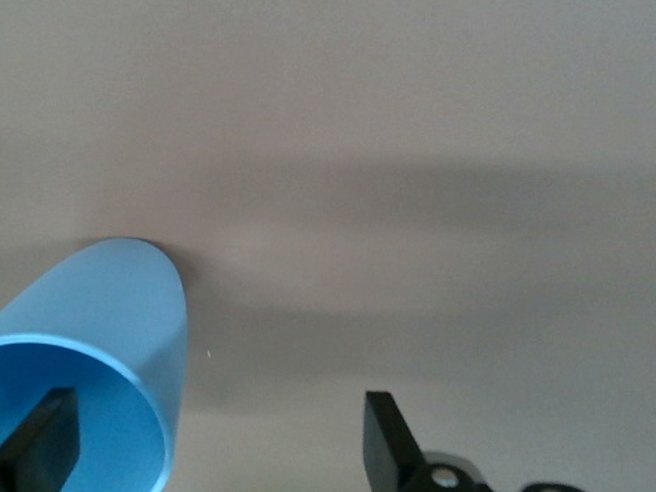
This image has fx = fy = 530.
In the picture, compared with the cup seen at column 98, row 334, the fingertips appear lower.
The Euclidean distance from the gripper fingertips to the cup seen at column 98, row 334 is 0.05 m.
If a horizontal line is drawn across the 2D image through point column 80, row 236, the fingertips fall below it.
